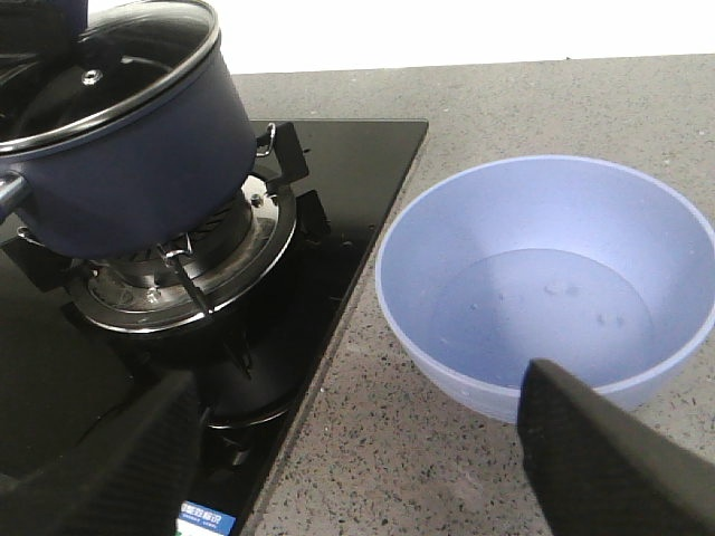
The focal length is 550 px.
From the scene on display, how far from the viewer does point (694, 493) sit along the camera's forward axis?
0.067m

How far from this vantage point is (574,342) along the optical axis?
0.930 ft

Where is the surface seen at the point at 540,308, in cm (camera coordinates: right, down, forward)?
(9.9, 2.9, 30.4)

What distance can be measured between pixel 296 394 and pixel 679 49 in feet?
1.439

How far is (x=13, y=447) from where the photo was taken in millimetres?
323

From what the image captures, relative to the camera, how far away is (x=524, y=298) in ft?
1.017

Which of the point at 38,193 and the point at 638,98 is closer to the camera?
the point at 38,193

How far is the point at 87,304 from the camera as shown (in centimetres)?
38.2

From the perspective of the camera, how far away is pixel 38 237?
32.8 cm

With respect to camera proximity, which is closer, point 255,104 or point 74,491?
point 74,491

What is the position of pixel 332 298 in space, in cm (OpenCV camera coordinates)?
(-1.9, 2.8, 35.4)

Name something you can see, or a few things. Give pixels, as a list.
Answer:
- glass lid (124, 67)

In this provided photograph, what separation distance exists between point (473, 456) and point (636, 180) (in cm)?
15.6

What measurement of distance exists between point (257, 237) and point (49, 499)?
332 millimetres

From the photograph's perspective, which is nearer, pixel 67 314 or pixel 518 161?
pixel 518 161

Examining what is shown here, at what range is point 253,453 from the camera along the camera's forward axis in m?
0.288

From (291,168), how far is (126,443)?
0.350m

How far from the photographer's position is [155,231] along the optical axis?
0.317 m
